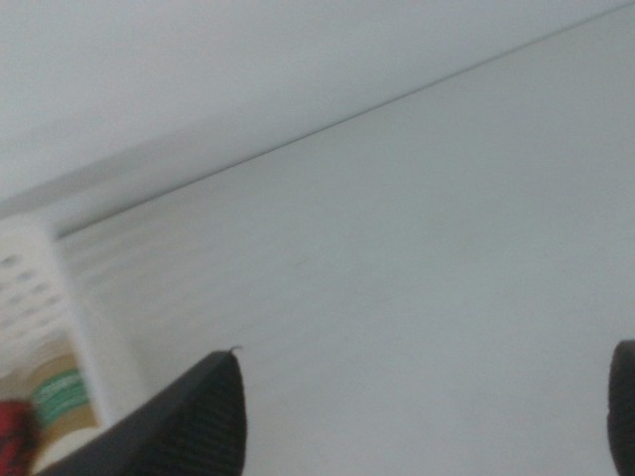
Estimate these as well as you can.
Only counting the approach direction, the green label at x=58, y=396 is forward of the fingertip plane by 0.204 m.
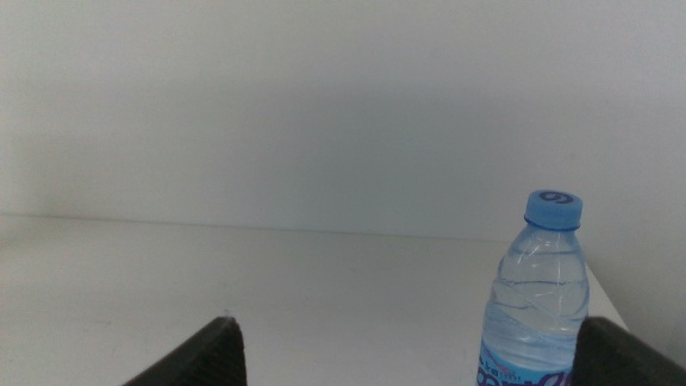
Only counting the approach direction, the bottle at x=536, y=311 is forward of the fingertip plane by 0.187 m.
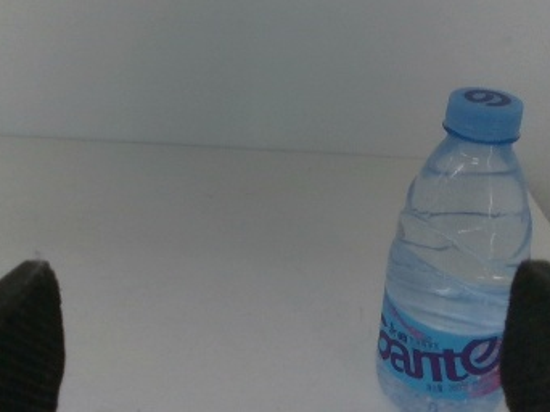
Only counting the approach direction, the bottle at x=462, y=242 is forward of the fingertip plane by 0.185 m.
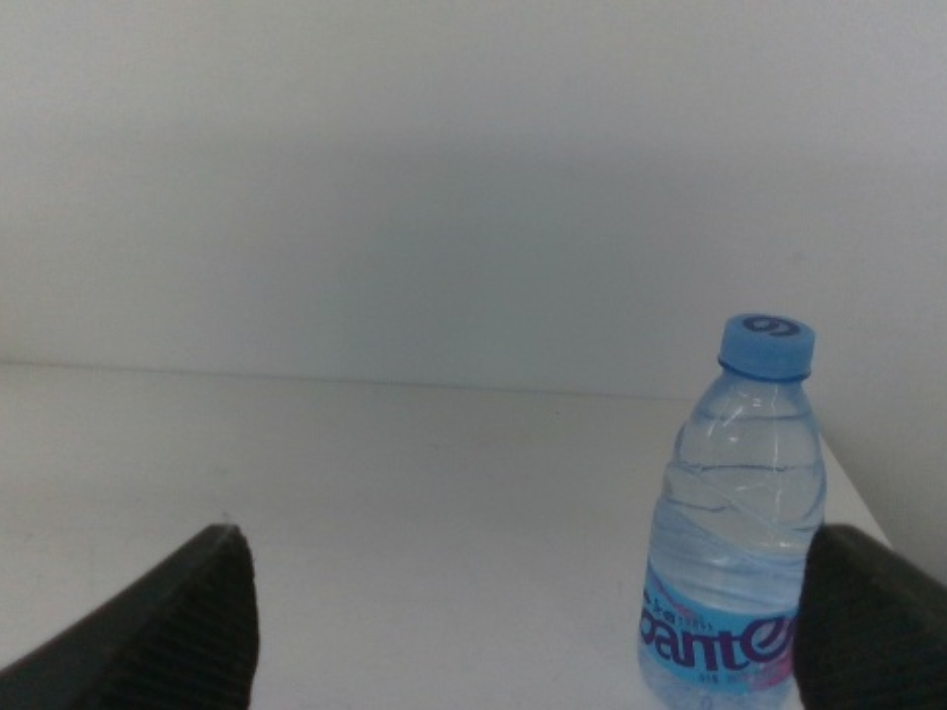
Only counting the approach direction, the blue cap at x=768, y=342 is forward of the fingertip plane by 0.193 m.
